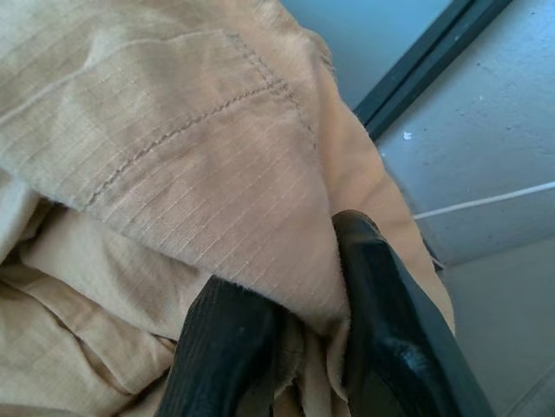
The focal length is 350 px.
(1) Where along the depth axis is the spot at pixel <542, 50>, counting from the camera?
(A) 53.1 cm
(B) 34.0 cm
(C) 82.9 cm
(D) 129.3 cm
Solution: A
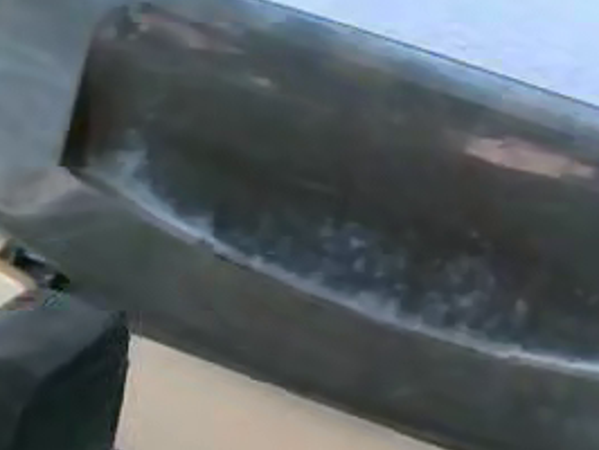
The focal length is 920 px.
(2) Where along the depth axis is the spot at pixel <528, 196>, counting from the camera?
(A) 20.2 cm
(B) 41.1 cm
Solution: B
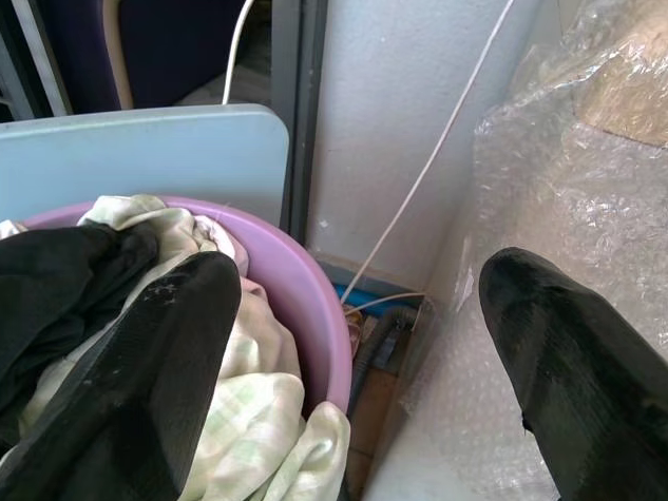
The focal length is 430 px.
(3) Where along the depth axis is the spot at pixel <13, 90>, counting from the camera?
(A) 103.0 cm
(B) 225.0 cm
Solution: A
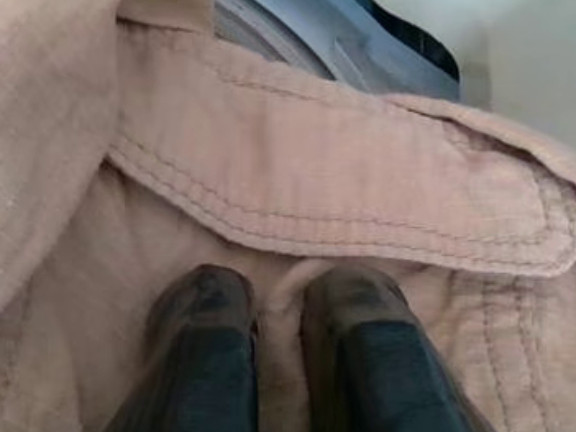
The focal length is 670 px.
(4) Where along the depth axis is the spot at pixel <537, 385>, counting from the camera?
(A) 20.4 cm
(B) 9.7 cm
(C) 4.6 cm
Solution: B
